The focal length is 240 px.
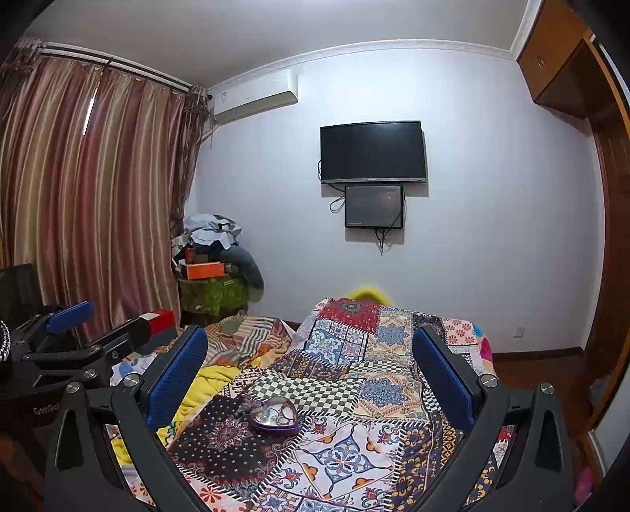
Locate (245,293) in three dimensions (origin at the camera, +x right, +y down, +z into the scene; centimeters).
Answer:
(-52.4, 28.5, 202.9)

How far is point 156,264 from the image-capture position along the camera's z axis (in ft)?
5.571

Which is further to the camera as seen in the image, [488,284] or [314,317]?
[488,284]

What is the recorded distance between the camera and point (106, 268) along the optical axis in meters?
1.322

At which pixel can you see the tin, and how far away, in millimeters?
[273, 420], 412 millimeters

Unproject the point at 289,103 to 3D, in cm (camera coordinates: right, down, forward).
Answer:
(-14.3, -131.0, 173.2)

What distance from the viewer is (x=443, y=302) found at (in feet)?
4.895

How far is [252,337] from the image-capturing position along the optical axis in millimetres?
1227

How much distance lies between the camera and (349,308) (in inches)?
39.13

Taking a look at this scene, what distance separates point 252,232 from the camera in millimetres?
1999

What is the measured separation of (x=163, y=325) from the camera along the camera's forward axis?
1.161 metres

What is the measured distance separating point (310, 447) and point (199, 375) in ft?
1.336

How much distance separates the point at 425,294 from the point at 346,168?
102.6cm

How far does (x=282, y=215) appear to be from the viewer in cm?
187.8

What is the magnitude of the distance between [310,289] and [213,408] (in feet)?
4.712

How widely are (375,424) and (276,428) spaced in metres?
0.194

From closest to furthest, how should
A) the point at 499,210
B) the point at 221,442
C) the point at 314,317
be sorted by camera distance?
the point at 221,442
the point at 314,317
the point at 499,210

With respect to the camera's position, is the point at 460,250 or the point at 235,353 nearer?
the point at 235,353
